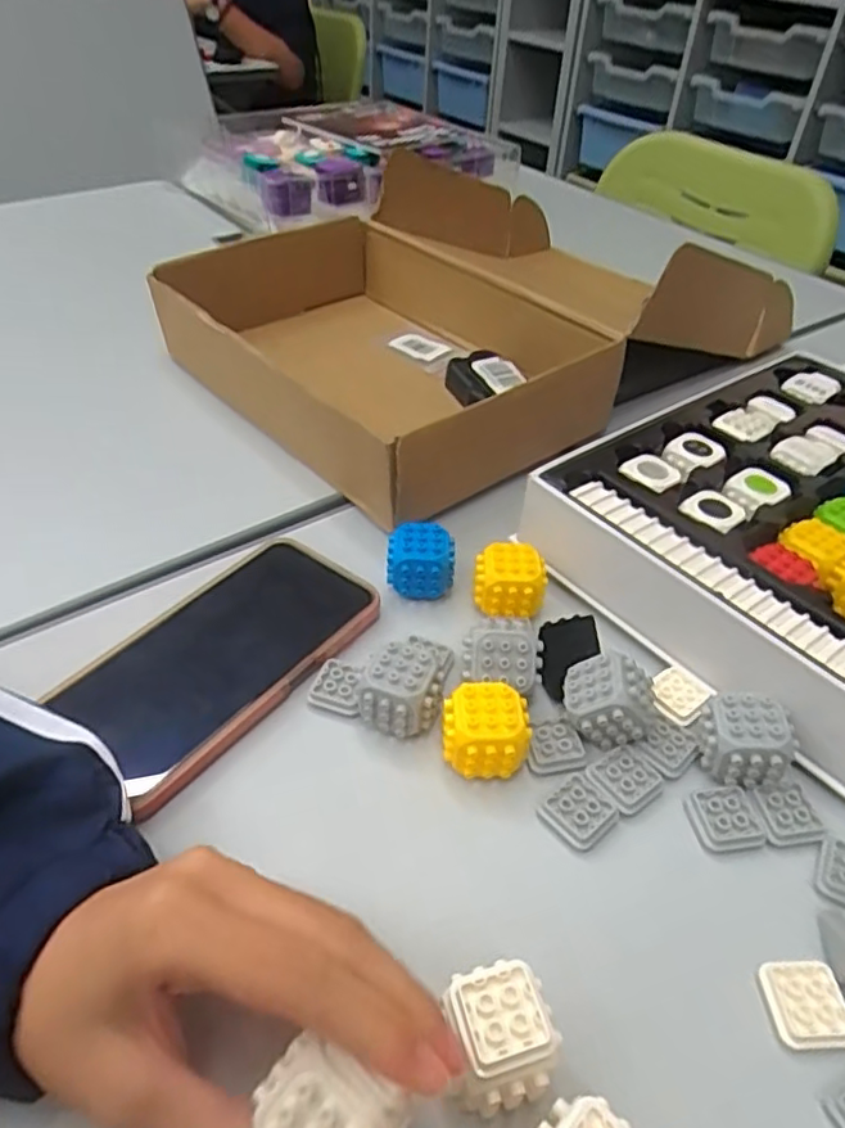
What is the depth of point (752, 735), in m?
0.31
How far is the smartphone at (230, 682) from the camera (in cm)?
36.9
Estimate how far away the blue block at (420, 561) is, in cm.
41.2
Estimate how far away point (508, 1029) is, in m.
0.22
